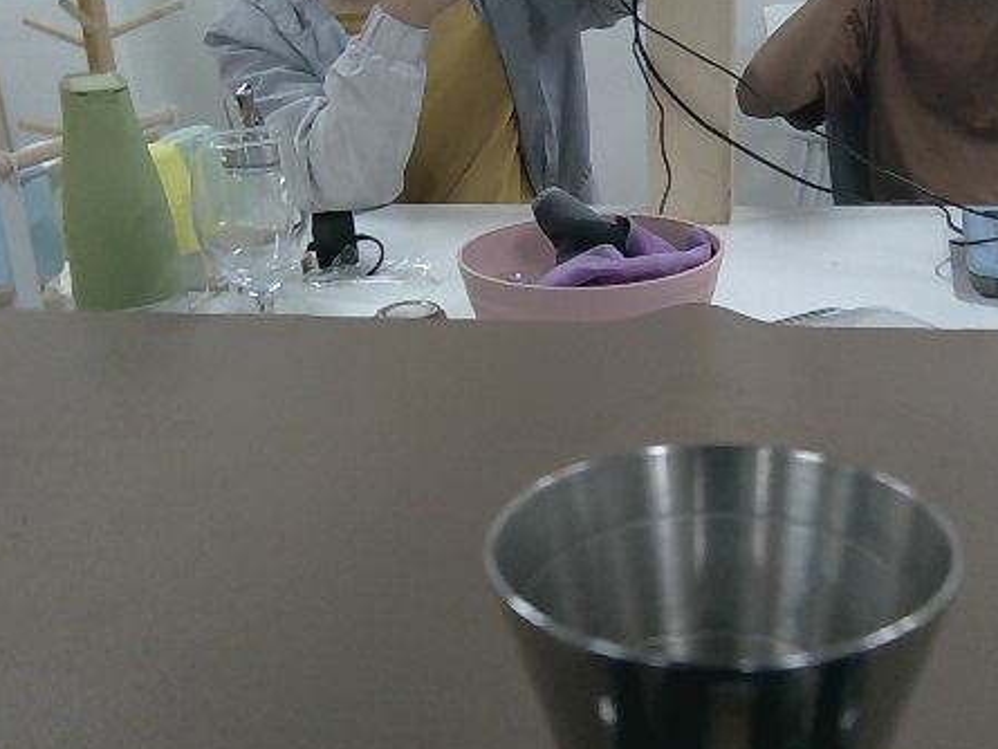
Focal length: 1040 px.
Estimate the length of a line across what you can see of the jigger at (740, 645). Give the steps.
True size ~ 5.4 cm
Edge pixels: (519, 645), (927, 645)
Size in the image = 927 - 519 = 408 px
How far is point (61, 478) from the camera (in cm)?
44.3
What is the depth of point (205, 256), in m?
0.733
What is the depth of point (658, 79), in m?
1.121
